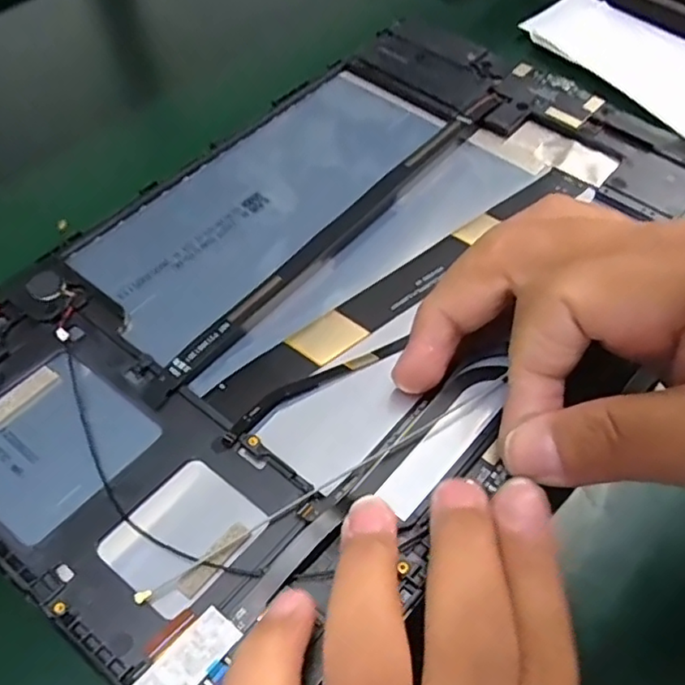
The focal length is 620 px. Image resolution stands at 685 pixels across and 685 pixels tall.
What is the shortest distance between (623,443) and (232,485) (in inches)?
3.59

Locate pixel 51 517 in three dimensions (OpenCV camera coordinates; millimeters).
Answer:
(-69, 42, 147)

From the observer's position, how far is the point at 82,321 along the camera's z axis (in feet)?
0.600

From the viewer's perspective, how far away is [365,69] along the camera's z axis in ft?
0.826

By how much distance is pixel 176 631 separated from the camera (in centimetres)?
12.8

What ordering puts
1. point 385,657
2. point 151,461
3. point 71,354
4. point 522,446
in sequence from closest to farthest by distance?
point 385,657, point 522,446, point 151,461, point 71,354

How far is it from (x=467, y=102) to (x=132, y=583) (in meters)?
0.194

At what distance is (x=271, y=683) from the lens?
0.317ft

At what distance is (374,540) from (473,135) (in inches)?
6.33

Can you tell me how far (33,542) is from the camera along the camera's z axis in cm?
14.2

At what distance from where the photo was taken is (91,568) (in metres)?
0.139

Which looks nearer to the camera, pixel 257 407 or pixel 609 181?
pixel 257 407

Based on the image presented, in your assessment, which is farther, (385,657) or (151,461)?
(151,461)

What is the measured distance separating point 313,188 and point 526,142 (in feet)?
0.254

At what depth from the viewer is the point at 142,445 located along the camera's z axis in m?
0.159

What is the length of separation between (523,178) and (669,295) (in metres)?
0.110

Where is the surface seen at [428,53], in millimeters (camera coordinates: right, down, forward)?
(34, -108, 255)

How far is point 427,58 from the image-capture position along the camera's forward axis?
253 mm

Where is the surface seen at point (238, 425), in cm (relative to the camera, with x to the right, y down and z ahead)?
(-2.6, 2.2, 15.9)

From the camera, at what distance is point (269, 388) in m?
0.167

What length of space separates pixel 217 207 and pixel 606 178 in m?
0.130

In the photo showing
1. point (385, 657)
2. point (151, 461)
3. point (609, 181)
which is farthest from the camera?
point (609, 181)

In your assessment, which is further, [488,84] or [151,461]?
[488,84]
